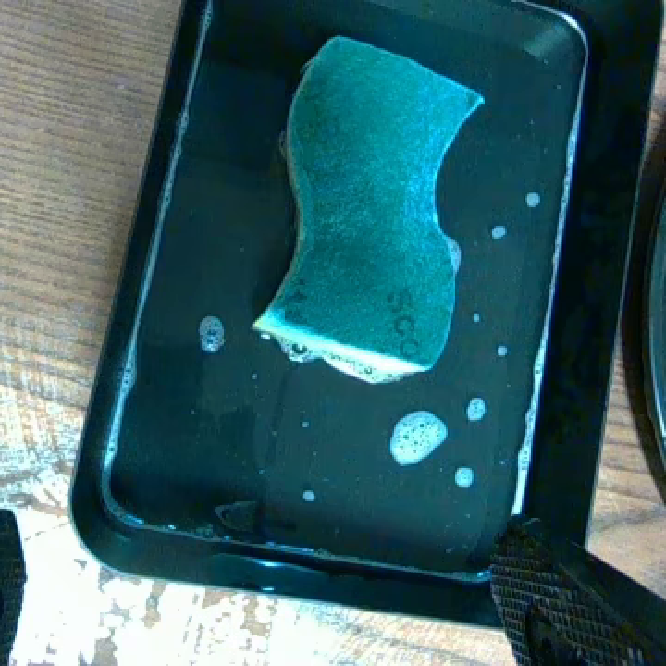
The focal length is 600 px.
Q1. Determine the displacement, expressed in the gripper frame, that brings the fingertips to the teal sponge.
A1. Right 1.6 inches / up 0.6 inches / forward 5.9 inches

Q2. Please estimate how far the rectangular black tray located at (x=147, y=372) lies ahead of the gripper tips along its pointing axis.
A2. 5.2 inches

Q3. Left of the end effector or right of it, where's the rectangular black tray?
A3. Left

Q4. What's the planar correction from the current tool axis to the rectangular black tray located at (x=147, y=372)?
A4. Left 1.7 inches / down 1.7 inches

